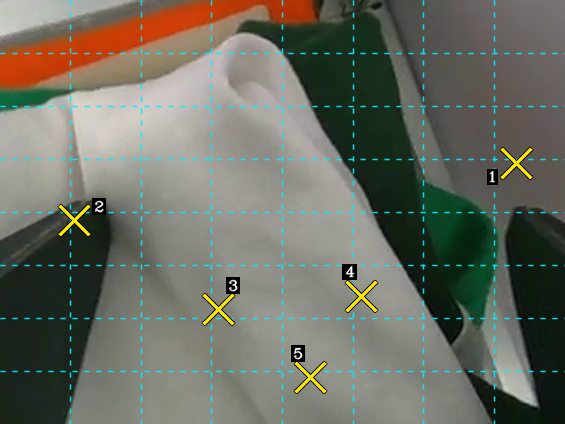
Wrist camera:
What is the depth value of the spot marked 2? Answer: 13.7 cm
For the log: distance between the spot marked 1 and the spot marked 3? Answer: 10.7 cm
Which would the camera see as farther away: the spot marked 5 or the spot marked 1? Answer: The spot marked 1
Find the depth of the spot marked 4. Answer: 13.1 cm
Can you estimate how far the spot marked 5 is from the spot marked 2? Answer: 5.1 cm
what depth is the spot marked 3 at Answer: 14.0 cm
